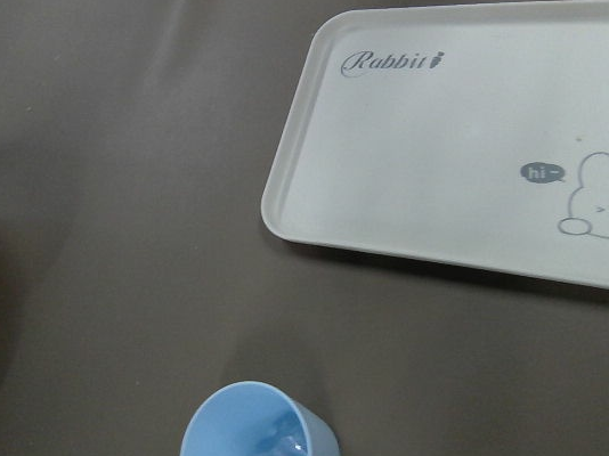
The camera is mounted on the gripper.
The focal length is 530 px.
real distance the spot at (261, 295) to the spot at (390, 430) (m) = 0.136
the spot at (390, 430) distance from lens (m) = 0.333
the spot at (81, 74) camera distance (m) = 0.592
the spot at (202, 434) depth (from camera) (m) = 0.299
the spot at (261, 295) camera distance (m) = 0.403
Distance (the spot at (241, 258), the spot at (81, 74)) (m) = 0.324
